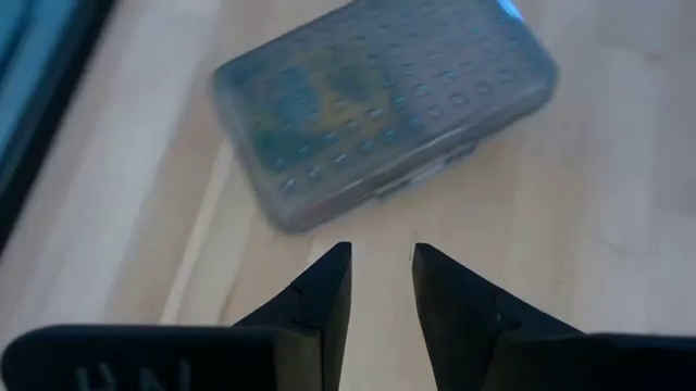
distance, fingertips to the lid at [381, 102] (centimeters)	13.5
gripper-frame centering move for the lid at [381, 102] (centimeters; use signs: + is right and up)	(0.8, 3.7)
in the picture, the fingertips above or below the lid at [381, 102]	below
